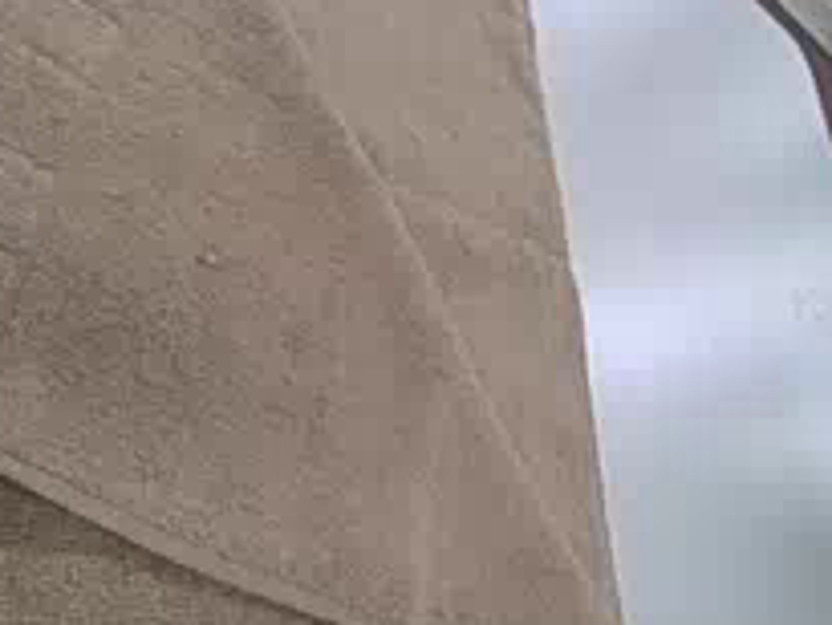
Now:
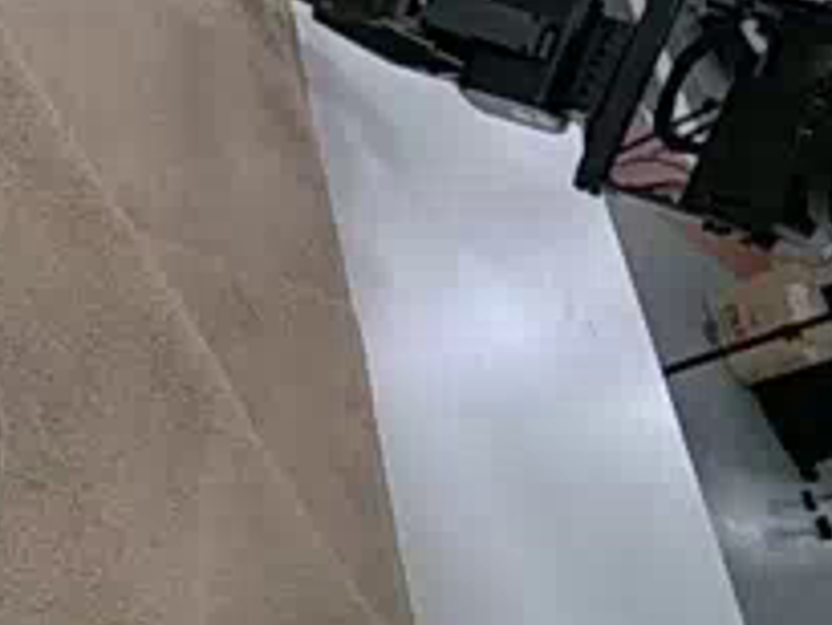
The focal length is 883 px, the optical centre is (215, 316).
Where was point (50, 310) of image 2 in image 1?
[295, 241]
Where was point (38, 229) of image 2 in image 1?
[287, 162]
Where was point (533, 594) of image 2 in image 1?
[744, 590]
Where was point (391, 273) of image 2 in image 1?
[614, 242]
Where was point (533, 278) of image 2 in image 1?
[762, 261]
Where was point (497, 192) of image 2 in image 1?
[727, 168]
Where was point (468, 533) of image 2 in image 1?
[680, 517]
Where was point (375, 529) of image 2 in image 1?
[588, 497]
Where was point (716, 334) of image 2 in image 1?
out of view
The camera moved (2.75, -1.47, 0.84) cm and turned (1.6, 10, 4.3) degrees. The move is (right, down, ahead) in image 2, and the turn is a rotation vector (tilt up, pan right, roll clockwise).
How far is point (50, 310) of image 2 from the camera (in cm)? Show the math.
In image 1: (295, 241)
Lens distortion: small
With the camera's turn undone = (295, 241) rotated by (-1.6, -10, -4.3) degrees = (136, 266)
Parallax in x = 136 - 50 = 86 px
Pixels from centre = 136 - 215 = -79 px
Depth = (focal length · move right - pixels from centre · move ahead) / parallax = (883 · 2.75 - (-79) · 0.84) / 86 = (2428.25 - (-66.36)) / 86 = 2494.61 / 86 = 29.0 cm
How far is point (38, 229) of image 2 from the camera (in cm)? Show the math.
In image 1: (287, 162)
Lens distortion: small
With the camera's turn undone = (287, 162) rotated by (-1.6, -10, -4.3) degrees = (122, 188)
Parallax in x = 122 - 38 = 84 px
Pixels from centre = 122 - 215 = -93 px
Depth = (focal length · move right - pixels from centre · move ahead) / parallax = (883 · 2.75 - (-93) · 0.84) / 84 = (2428.25 - (-78.12)) / 84 = 2506.37 / 84 = 29.8 cm
